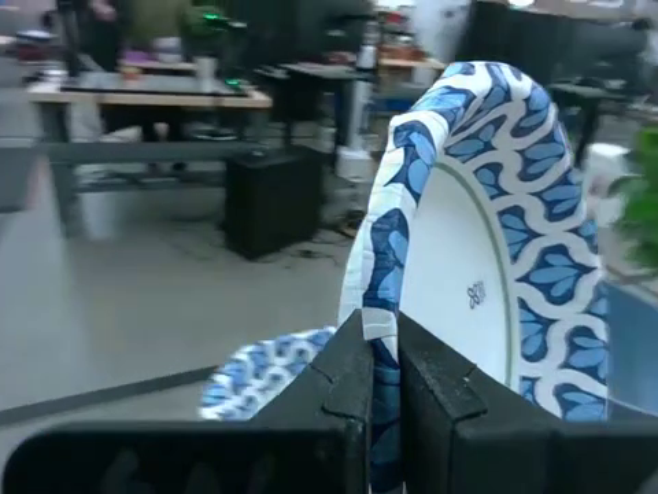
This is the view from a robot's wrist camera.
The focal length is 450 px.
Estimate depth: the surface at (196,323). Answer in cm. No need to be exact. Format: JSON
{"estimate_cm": 214}
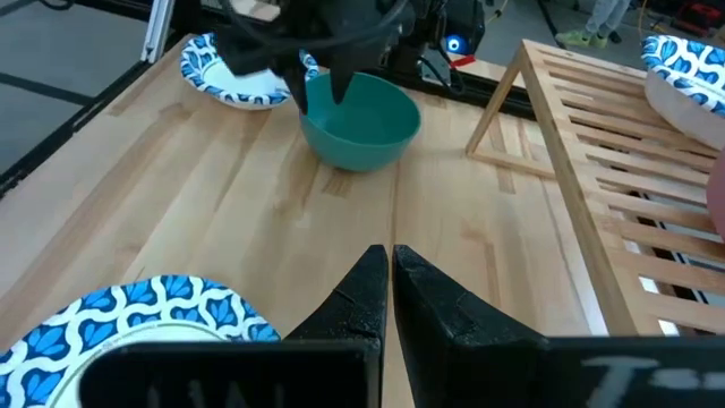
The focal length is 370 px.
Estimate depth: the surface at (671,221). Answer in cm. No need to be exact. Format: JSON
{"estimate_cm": 25}
